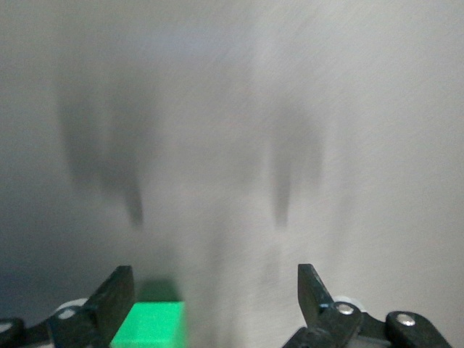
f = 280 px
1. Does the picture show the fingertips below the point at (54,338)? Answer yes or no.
no
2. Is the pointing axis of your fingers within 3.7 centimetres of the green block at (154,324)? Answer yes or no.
no
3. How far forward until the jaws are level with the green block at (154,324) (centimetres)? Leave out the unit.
0.8
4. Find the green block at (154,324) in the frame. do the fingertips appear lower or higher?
higher
